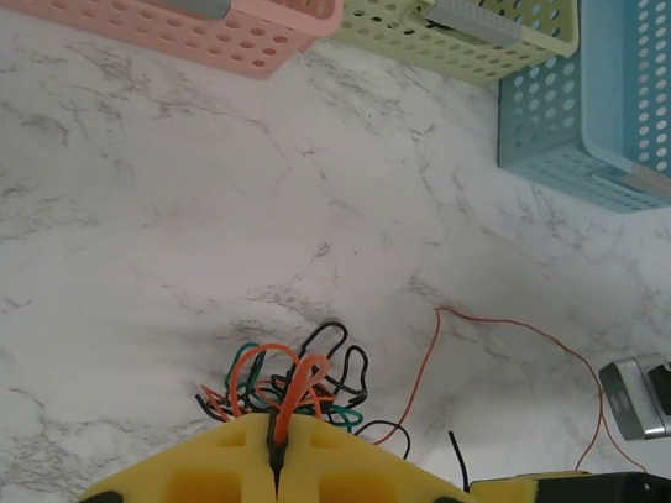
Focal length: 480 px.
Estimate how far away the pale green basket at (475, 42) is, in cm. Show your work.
Actual span ≈ 17.6 cm
Opposite edges: (342, 42), (577, 42)
Span in the image = 577 − 342 = 235 px
Depth = focal length × actual span ÷ span in the image = 480 × 17.6 ÷ 235 = 35.9 cm
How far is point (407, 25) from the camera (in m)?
0.335
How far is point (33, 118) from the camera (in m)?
0.268
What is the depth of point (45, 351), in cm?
26.0
